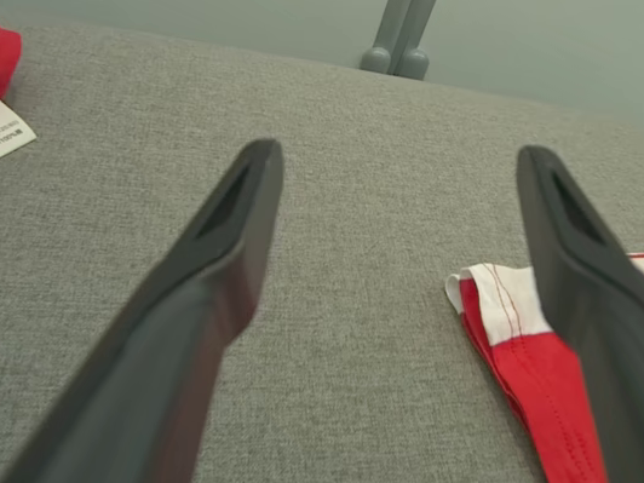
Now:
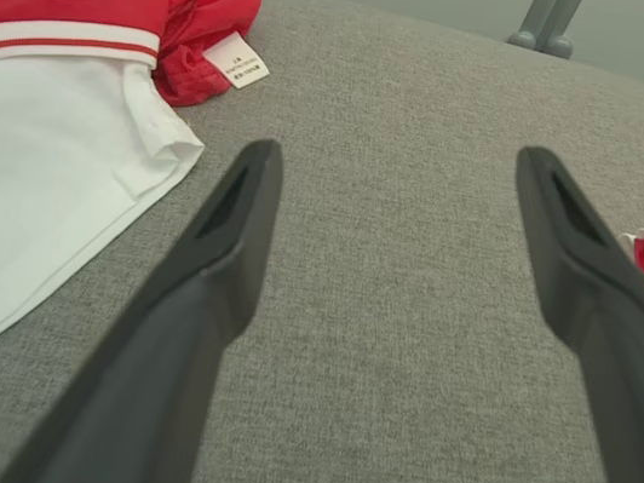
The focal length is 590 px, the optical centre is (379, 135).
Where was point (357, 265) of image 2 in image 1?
hidden
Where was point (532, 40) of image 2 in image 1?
[386, 56]
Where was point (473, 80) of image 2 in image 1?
[295, 116]
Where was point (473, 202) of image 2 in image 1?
[283, 263]
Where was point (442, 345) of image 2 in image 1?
[232, 454]
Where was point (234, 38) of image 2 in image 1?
out of view
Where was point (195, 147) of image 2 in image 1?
out of view
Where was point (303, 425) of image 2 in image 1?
out of view
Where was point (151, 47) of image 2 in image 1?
out of view
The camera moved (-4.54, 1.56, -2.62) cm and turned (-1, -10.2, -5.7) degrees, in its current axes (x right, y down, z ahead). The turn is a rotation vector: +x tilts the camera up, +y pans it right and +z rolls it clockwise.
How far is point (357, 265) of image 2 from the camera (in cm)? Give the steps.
Same point in image 1: hidden, so can't triangulate
Depth by eye ≈ 23.1 cm
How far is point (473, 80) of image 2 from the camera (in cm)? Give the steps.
Same point in image 1: (295, 116)
Lens distortion: small
With the camera's turn undone = (295, 116) rotated by (1, 10.2, 5.7) degrees = (403, 103)
Parallax in x = 403 − 473 = -70 px
Pixels from centre = 403 − 379 = 24 px
Depth = (focal length × move right − pixels from centre × move ahead) / parallax = (590 × (-4.54) − 24 × (-2.62)) / (-70) = (-2678.6 − (-62.88)) / (-70) = -2615.72 / (-70) = 37.4 cm
